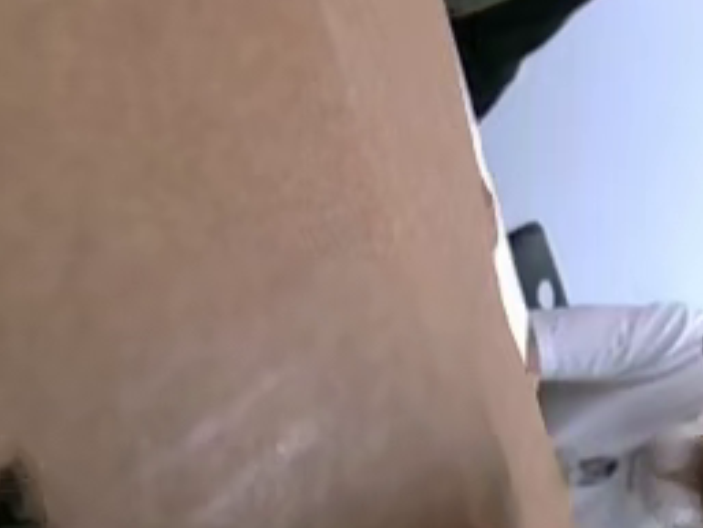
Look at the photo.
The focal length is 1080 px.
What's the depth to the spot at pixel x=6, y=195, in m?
about 0.076 m
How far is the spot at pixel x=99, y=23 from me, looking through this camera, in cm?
about 8.5 cm
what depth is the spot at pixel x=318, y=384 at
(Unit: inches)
about 3.6 in
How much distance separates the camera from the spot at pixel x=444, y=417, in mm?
about 108 mm
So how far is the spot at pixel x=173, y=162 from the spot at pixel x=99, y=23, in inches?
about 0.5 in
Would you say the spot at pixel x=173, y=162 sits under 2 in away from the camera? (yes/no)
no
